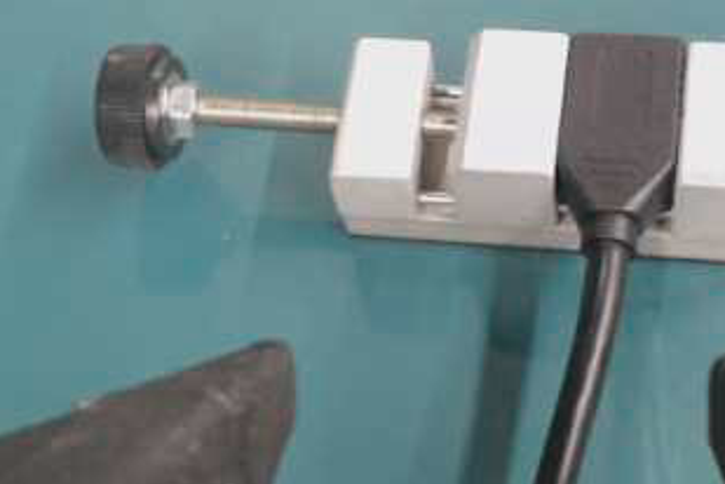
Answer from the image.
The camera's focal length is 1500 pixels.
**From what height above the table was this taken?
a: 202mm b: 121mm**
a

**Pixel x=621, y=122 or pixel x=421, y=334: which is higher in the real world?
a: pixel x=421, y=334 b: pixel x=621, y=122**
b

